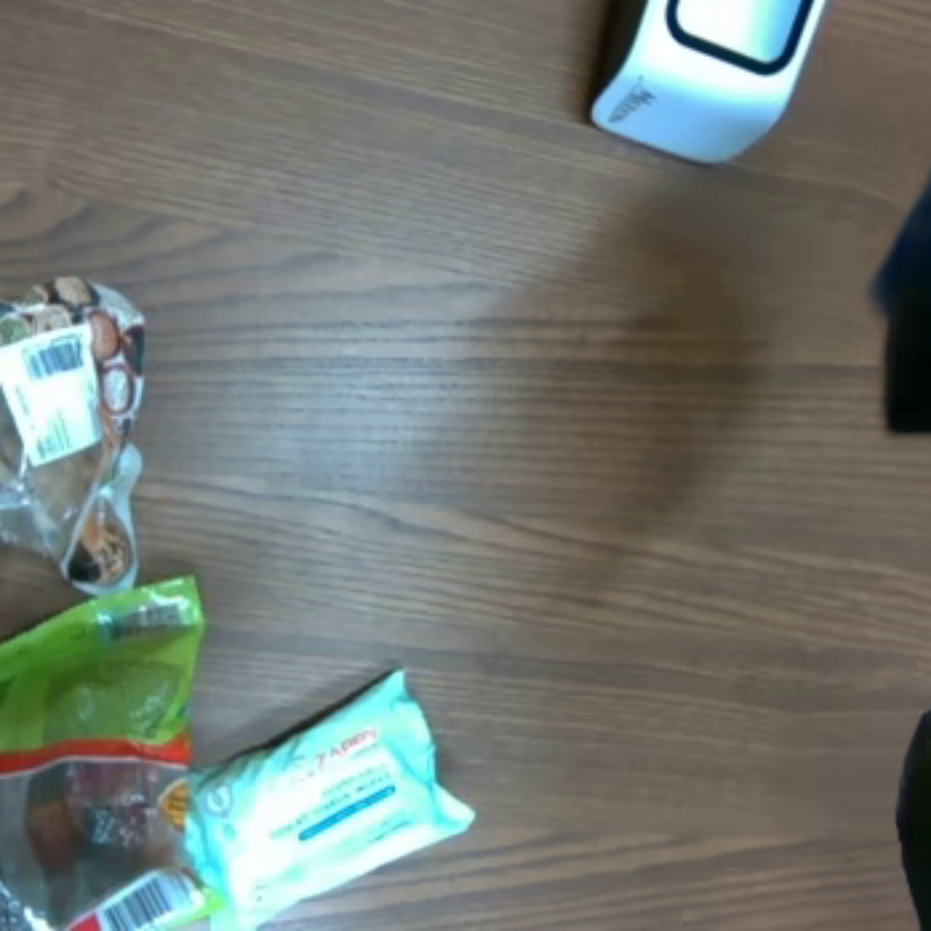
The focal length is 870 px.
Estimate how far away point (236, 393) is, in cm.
42.4
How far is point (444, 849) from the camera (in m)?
0.45
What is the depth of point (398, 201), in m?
0.45
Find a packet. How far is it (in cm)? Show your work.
Pixel: (324, 806)
Edge pixels: (194, 869), (433, 750)
Span in the image = √((433 − 194)² + (869 − 750)²) = 267 px
Real span ≈ 12.1 cm
Distance from the camera = focal length × real span / span in the image = 870 × 12.1 / 267 = 39.4 cm
